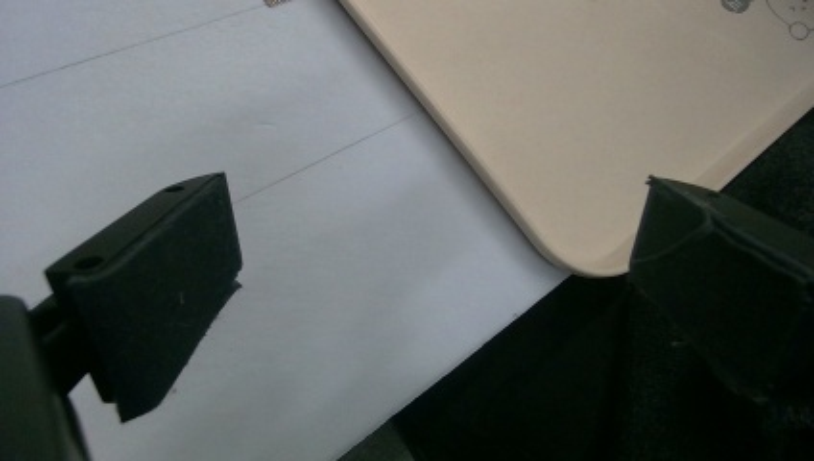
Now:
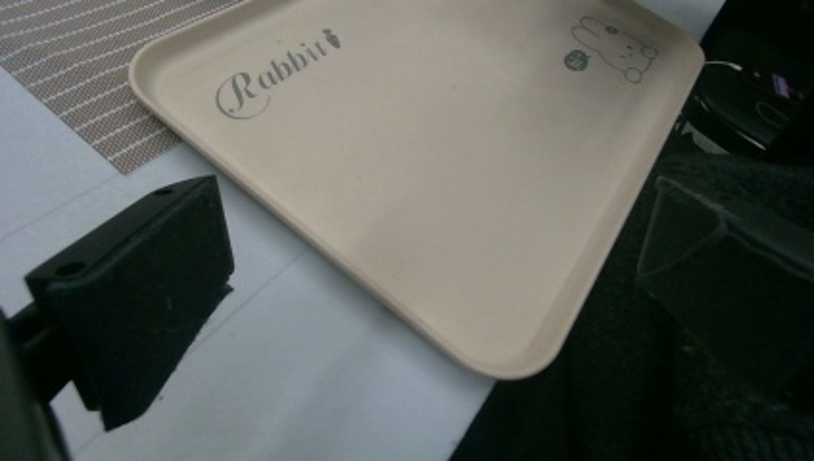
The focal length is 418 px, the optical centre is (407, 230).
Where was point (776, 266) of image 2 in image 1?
on the gripper
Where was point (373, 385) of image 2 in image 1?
[454, 245]
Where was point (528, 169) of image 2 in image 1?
[651, 99]
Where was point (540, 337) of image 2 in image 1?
[622, 252]
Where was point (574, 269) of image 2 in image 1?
hidden
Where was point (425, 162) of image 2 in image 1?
[547, 64]
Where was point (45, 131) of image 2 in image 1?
out of view
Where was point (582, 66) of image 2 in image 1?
[741, 8]
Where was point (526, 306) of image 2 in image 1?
[615, 222]
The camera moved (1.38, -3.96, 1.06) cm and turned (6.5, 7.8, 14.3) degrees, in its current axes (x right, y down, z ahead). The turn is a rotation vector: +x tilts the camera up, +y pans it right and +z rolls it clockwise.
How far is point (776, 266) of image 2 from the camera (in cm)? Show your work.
Same point in image 1: it moves with the camera, so can't triangulate
Depth ≈ 6.0 cm
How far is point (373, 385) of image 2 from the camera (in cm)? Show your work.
Same point in image 1: (454, 245)
Lens distortion: small
Corrected for the turn = (454, 245) rotated by (-6.5, -7.8, -14.3) degrees = (406, 287)
Parallax in y = 287 - 385 = -98 px
Pixels from centre = 287 - 230 = 57 px
Depth = (focal length · move down - pixels from centre · move ahead) / parallax = (418 · (-3.96) - 57 · 1.06) / (-98) = (-1655.28 - 60.42) / (-98) = -1715.7 / (-98) = 17.5 cm
